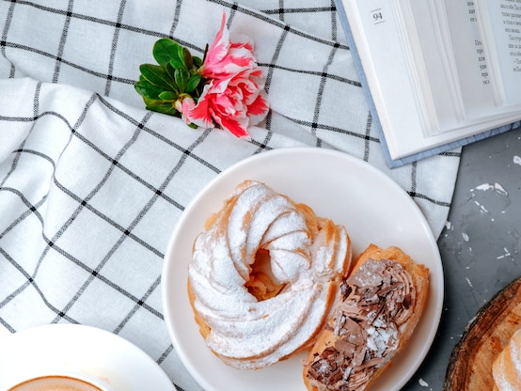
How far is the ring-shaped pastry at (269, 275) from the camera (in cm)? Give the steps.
Edge pixels: (303, 203), (222, 360)
Actual span: about 10.9 cm
Span in pixels = sqrt((303 - 222)^2 + (360 - 203)^2) = 177 px
Focal length: about 1340 px
Depth = focal length * actual span / span in pixels = 1340 * 10.9 / 177 = 82.5 cm
